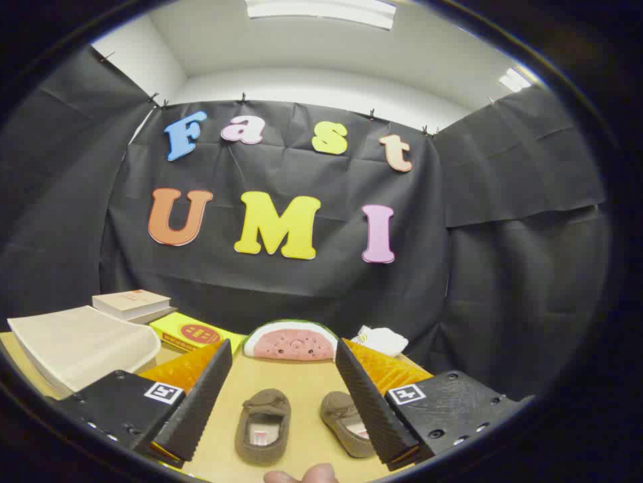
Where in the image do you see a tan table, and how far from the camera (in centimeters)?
[300, 376], 46.9 centimeters

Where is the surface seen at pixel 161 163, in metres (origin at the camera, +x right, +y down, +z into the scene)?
(-0.849, -0.503, 0.859)

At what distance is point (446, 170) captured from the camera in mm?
1041

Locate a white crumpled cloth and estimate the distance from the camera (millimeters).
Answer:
(382, 340), 581 millimeters

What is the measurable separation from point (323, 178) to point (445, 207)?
70.5 centimetres

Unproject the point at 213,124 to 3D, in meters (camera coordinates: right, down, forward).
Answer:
(-0.581, -0.770, 0.930)

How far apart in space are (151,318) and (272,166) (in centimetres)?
90.8

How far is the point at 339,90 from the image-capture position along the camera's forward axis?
107.5cm

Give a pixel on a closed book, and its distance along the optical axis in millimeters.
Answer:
(131, 303), 477 millimeters

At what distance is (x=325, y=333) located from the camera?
593mm

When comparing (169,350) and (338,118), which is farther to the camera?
(338,118)

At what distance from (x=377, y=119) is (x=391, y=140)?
0.20 metres

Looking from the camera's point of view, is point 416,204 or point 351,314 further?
point 416,204

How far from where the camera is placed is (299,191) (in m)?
0.96

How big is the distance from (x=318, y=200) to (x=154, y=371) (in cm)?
95.9

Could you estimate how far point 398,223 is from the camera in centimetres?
100.7

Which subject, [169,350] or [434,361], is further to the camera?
[434,361]

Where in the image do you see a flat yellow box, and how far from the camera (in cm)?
[191, 331], 51.1 cm

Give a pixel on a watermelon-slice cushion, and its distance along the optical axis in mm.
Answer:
(291, 341), 563 mm

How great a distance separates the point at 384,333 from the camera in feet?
1.98

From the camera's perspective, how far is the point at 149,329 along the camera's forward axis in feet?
0.82

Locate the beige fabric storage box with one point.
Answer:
[82, 345]

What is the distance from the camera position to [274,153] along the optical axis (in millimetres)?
969
